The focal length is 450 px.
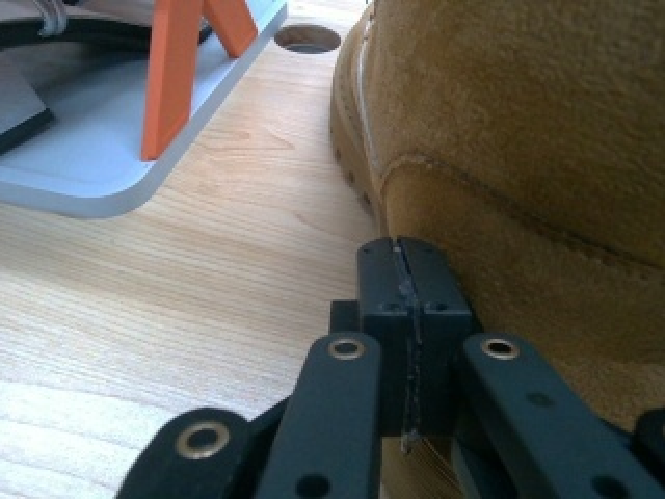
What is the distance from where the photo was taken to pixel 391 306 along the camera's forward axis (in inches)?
3.20

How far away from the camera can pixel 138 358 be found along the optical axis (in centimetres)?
16.0

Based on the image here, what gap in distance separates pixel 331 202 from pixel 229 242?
0.171 ft

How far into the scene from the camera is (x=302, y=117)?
0.866 feet

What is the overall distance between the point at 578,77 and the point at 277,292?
0.13 metres

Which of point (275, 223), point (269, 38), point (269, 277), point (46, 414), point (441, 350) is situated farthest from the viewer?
point (269, 38)

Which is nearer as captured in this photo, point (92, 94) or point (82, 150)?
point (82, 150)

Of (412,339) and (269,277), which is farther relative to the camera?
(269,277)

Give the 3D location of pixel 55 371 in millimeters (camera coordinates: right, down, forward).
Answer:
(-93, 41, 156)

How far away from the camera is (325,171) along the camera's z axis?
0.765ft

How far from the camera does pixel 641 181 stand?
8.1cm

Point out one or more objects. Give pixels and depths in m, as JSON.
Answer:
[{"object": "orange post", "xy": [173, 71], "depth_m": 0.210}]

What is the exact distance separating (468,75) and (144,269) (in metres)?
0.14

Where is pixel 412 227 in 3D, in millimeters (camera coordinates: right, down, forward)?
(20, -6, 114)

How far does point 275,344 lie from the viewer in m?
0.17

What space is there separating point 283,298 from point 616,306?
0.12 meters

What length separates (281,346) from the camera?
16.7 centimetres

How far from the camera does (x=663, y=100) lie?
0.07 metres
